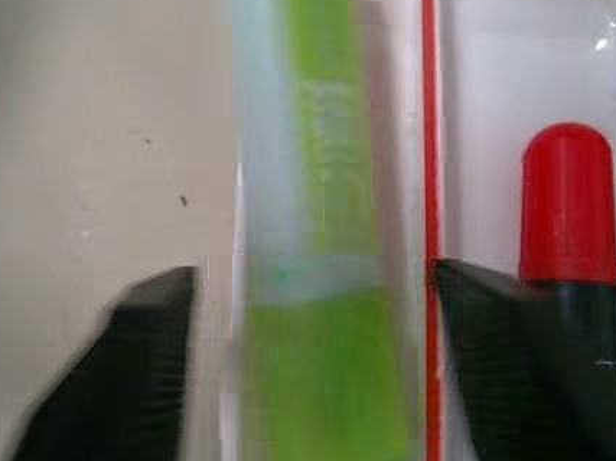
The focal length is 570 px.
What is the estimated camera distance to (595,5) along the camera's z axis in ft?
0.463

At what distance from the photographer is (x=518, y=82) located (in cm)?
13.7

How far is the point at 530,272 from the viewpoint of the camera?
0.120m

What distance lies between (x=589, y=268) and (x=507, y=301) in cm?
3.9

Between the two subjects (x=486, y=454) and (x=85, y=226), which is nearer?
(x=486, y=454)

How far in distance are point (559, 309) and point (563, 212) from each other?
2.0 cm

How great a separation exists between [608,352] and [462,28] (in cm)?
7.9

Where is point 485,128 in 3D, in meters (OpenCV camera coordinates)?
(0.041, -0.023, 0.134)

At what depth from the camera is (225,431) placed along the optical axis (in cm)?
11.1

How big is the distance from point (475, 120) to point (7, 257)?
0.111 meters

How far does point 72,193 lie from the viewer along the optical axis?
128mm

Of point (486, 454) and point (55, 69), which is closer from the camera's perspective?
point (486, 454)

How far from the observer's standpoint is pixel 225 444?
110mm

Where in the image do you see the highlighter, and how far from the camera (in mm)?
[315, 247], 105 mm

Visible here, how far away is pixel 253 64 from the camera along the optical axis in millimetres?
113

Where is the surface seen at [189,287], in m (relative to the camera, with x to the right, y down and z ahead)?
(-0.020, 0.009, 0.093)

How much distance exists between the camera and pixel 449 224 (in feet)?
0.422
